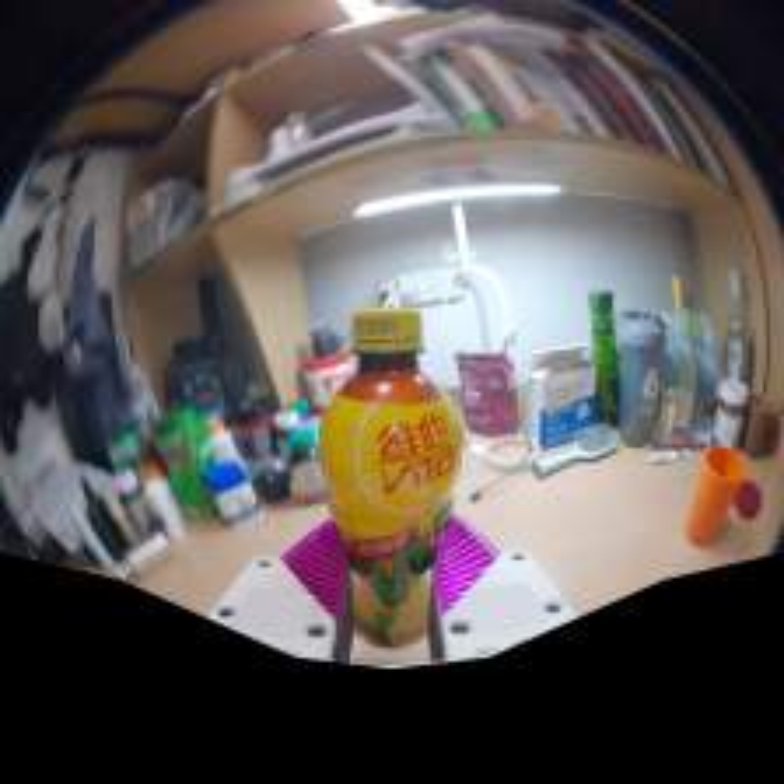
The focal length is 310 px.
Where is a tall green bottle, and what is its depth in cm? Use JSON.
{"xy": [603, 320], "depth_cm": 42.9}
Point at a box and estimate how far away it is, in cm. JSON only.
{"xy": [561, 386], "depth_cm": 43.7}
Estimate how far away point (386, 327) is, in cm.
9.0
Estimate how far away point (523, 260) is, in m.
0.608
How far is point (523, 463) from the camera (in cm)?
44.3
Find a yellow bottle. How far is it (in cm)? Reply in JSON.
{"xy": [390, 446], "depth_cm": 8.5}
